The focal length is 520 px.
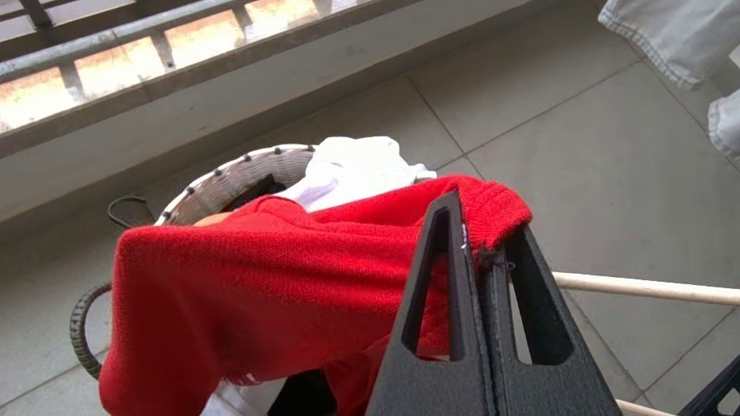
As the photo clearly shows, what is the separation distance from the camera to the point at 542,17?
4.361ft

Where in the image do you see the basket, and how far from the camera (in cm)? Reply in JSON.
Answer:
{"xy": [232, 184], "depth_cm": 70.2}

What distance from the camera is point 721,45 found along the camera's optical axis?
0.65 m

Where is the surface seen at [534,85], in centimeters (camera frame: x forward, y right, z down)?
(124.0, 40.0, -29.7)

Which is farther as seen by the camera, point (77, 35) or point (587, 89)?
point (587, 89)

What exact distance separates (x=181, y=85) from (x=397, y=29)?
42.9 centimetres

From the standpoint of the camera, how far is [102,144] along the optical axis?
860mm

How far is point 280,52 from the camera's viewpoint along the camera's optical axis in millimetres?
896

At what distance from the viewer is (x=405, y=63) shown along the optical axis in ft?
3.84

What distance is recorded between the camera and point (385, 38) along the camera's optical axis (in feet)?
3.44

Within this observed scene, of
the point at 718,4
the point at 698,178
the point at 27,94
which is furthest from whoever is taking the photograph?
the point at 698,178

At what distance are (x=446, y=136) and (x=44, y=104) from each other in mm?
727

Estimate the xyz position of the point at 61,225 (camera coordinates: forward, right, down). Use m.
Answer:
(0.982, -0.545, 0.033)

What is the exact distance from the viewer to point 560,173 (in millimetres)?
1151

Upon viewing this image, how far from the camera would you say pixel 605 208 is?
1.13 m

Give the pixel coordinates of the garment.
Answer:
[248, 287]

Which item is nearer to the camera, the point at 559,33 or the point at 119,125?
the point at 119,125

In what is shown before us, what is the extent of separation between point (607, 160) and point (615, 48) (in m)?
0.35

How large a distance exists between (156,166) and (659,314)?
1051mm
